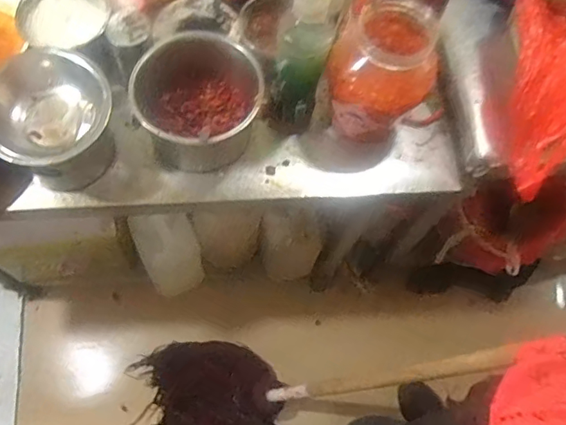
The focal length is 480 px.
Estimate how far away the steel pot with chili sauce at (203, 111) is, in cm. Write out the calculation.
Endpoints: (195, 31), (195, 173)
True size ≈ 20.5 cm
Size in pixels = 173 − 31 = 142 px
Depth = focal length × true size / size in pixels = 480 × 20.5 / 142 = 69.3 cm
